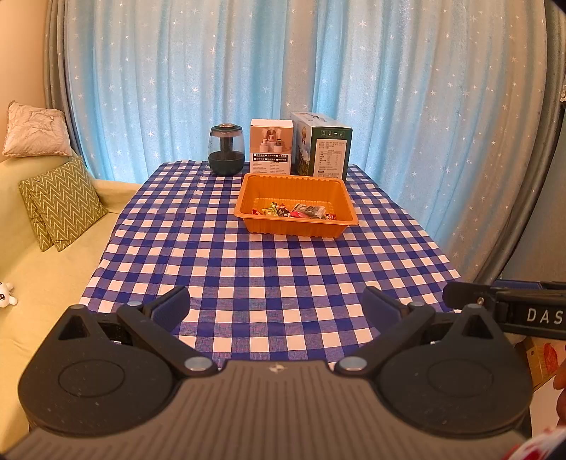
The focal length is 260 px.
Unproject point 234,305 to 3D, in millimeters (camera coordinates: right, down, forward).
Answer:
(-71, 140, 438)

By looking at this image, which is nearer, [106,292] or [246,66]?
[106,292]

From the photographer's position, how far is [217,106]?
104.4cm

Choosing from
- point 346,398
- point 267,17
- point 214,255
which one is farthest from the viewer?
point 267,17

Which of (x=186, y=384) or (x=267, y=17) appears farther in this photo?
(x=267, y=17)

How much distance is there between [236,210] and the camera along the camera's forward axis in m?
0.576

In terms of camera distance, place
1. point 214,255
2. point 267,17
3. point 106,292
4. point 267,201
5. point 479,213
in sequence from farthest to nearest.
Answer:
1. point 479,213
2. point 267,17
3. point 267,201
4. point 214,255
5. point 106,292

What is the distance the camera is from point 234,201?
734 millimetres

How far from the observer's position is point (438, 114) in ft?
2.912

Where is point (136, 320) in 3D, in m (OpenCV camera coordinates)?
(-0.048, 0.033, 0.077)

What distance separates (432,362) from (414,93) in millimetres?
1125

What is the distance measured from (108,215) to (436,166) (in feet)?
5.395

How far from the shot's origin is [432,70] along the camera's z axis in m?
0.802

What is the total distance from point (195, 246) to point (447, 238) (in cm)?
133.0

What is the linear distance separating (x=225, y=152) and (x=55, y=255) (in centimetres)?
95.9

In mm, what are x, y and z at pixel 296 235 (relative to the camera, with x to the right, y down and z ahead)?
(49, 26, 618)

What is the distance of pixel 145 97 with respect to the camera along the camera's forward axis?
1043mm

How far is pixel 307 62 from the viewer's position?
2.755 ft

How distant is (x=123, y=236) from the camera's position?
1.869ft

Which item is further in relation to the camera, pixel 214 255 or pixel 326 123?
pixel 326 123

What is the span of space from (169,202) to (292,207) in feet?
1.139

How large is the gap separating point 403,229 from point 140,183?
1.327 metres

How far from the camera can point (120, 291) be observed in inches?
17.05
